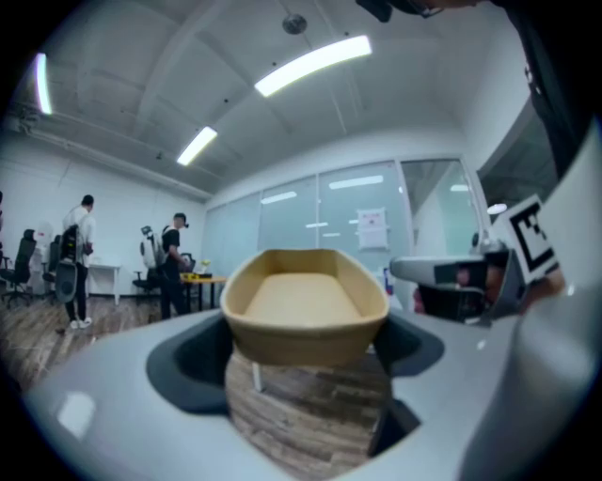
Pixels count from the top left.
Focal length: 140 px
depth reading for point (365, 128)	1.7 m
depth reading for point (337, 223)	1.7 m
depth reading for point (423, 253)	1.3 m
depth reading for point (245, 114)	1.9 m
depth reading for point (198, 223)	3.2 m
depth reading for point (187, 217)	2.9 m
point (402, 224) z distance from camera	1.4 m
